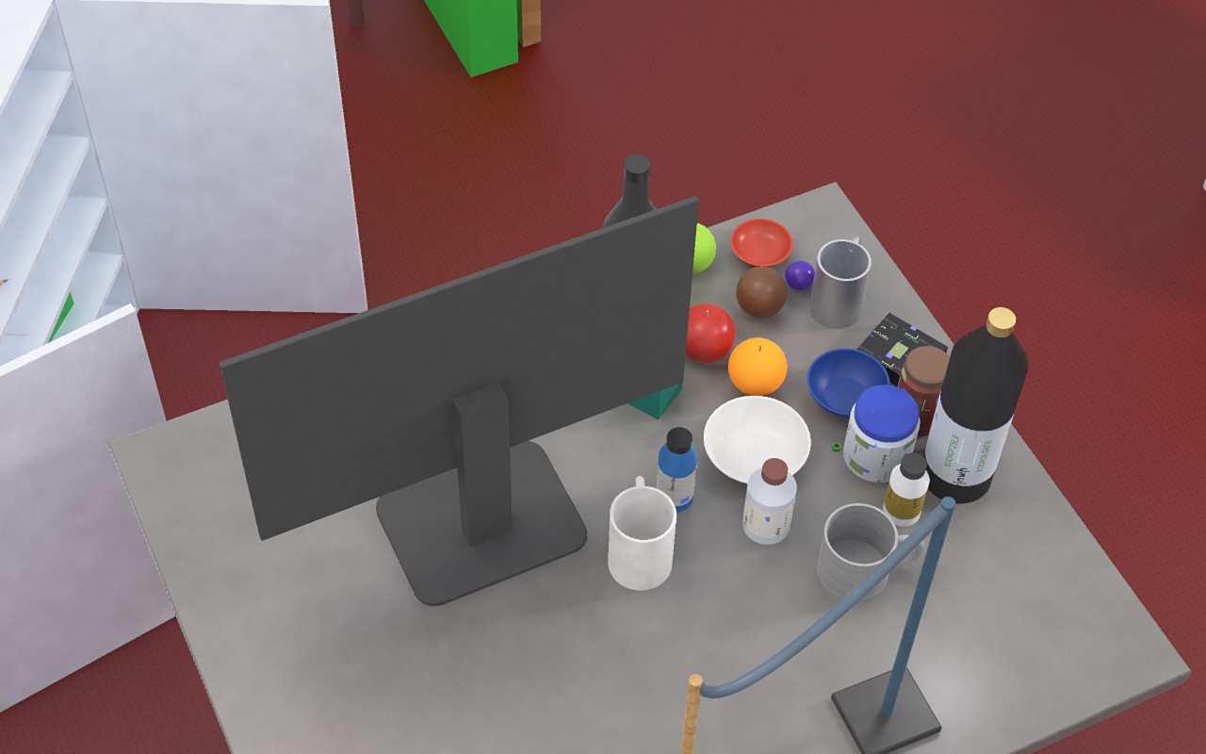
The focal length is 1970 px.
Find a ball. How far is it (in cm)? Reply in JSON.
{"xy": [761, 292], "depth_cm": 250.7}
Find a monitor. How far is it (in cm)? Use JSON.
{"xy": [466, 401], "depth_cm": 212.7}
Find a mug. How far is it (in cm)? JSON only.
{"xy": [839, 283], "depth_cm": 247.4}
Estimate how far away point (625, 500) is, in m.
2.280
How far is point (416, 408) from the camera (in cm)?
211.5
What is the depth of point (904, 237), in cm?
346.0
